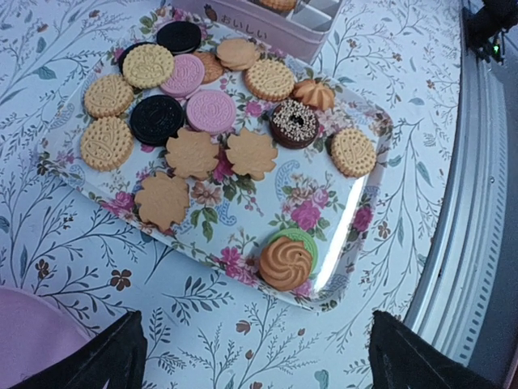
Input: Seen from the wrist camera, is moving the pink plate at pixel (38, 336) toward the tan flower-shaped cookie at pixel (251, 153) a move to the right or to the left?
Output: right
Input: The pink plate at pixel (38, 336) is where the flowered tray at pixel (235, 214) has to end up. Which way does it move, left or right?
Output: left
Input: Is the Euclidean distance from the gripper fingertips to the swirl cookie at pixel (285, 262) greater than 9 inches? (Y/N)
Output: N.
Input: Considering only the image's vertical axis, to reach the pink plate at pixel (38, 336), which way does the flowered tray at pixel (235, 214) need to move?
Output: down
